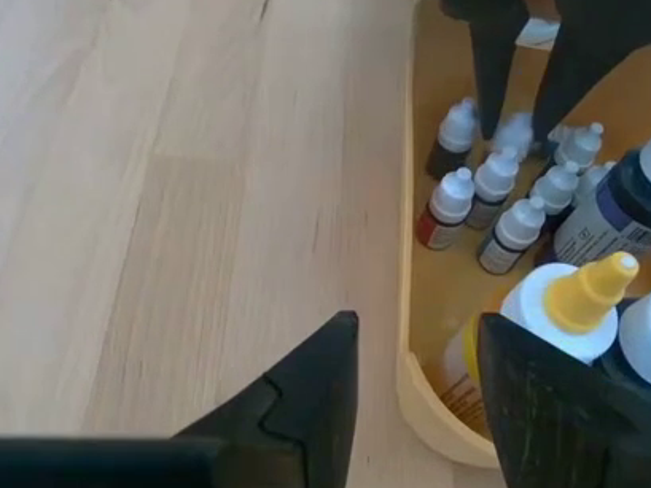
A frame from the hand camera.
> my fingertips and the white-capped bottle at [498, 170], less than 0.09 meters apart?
no
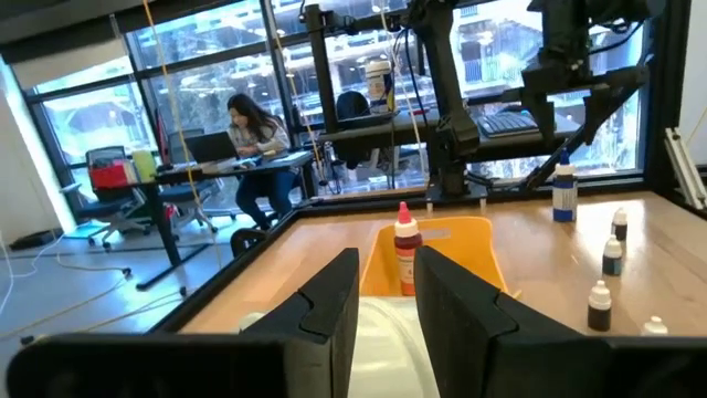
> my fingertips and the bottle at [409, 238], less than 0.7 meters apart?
yes
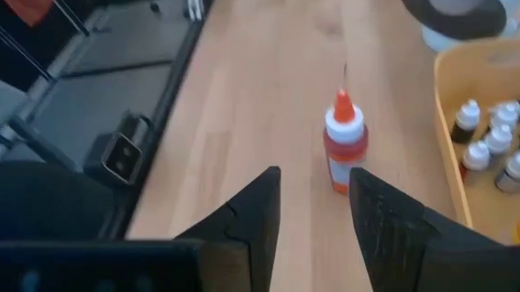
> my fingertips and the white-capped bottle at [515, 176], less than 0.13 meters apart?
no
